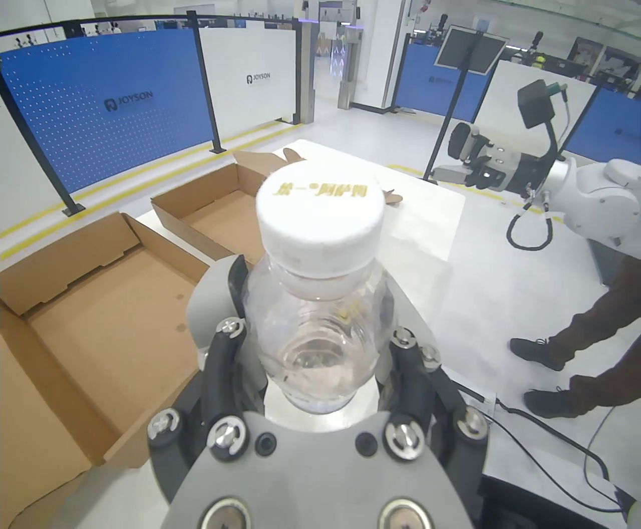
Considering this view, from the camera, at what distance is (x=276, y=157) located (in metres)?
0.692

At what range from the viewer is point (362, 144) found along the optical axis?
2950mm

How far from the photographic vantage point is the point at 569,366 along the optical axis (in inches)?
43.55

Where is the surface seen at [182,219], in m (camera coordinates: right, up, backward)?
(-0.281, 0.117, -0.496)

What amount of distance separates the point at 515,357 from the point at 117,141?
3.067 meters

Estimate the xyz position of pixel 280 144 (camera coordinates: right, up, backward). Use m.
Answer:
(-0.408, 1.530, -2.752)

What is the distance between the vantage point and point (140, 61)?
1.680 meters

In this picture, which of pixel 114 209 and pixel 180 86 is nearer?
pixel 114 209

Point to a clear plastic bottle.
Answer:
(319, 326)

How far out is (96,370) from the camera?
0.289m

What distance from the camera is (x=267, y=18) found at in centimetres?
237.9

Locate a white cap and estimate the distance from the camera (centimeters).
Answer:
(321, 226), 6.3 centimeters

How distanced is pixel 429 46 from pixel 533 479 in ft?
16.017

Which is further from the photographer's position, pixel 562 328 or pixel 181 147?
pixel 181 147

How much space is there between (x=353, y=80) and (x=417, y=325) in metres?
4.751

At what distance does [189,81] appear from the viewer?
204.6 centimetres

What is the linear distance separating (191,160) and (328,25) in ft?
9.423

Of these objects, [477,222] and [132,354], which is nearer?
[132,354]

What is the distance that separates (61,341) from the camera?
0.305m
